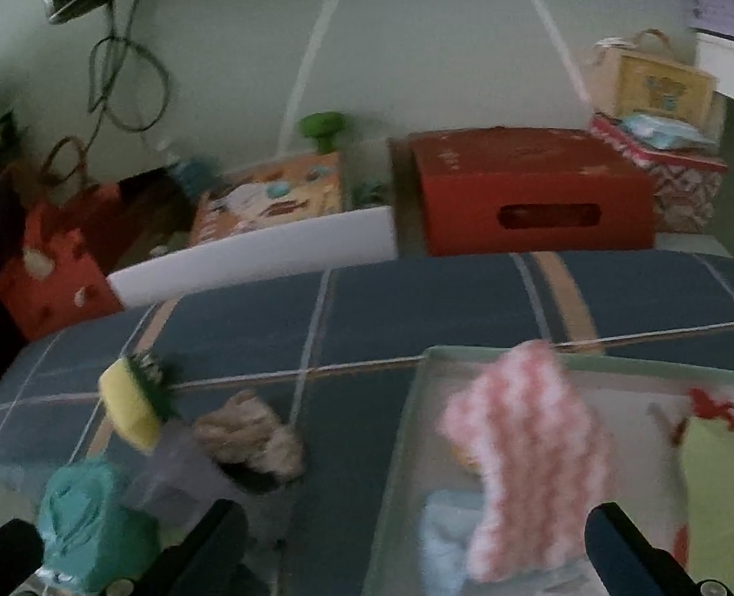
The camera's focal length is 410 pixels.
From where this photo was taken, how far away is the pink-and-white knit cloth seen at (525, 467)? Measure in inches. around 6.3 inches
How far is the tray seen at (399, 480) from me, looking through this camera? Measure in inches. around 8.4 inches
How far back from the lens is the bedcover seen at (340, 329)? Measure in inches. around 14.2 inches
